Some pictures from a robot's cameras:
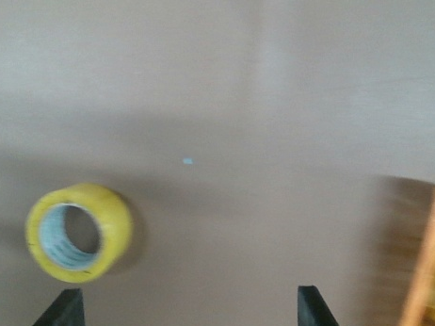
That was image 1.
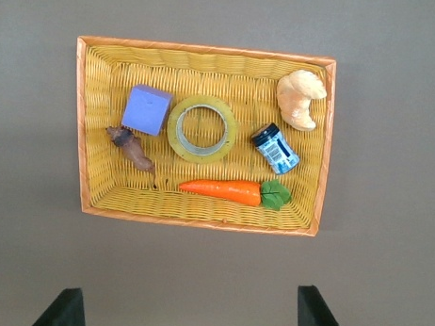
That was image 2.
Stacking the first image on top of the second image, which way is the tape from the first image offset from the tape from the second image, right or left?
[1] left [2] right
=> 1
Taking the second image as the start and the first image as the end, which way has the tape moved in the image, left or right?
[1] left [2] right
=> 1
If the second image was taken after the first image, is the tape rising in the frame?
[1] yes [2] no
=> 1
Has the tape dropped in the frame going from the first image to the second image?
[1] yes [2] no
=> 2
